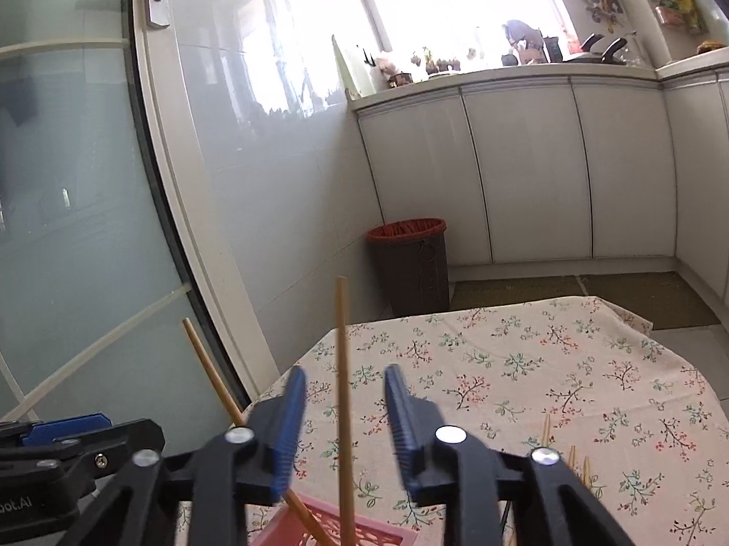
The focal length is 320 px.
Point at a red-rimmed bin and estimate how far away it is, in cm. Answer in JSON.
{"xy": [407, 249], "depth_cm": 92.0}
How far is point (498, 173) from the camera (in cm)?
92.9
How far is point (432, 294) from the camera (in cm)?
100.3
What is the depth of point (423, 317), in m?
0.499
